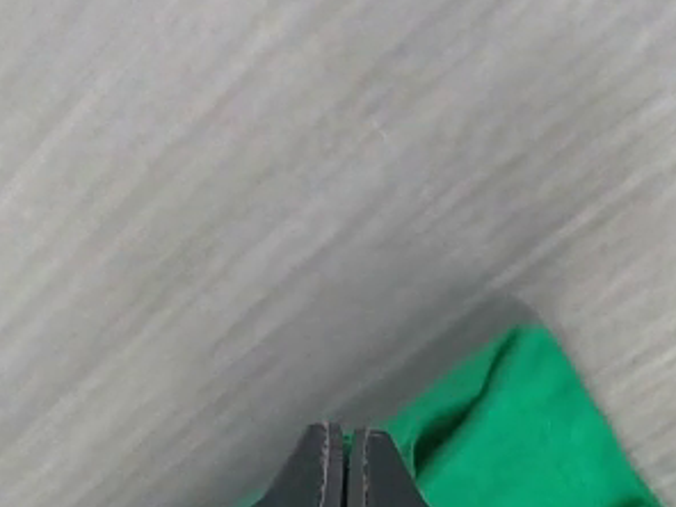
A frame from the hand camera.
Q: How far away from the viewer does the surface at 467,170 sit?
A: Its depth is about 25.3 cm.
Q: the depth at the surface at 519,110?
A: Estimated at 24.6 cm.
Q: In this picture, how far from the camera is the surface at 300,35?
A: Looks like 26.9 cm.
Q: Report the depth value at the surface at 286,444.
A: Estimated at 28.3 cm.
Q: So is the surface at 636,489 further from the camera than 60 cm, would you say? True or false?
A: false
